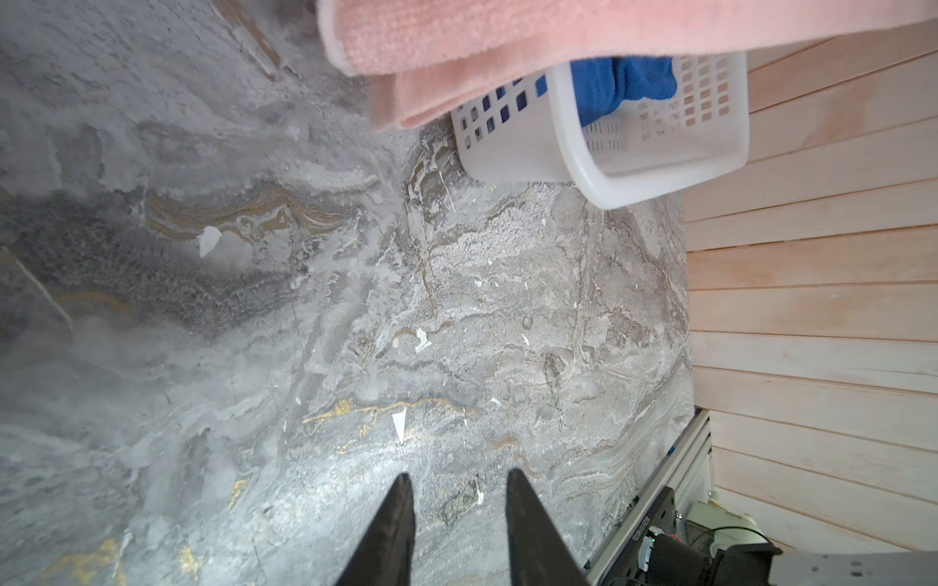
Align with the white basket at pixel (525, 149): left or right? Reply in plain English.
To center on the white basket at pixel (525, 149), the arm must translate right.
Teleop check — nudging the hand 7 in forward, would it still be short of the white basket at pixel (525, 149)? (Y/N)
N
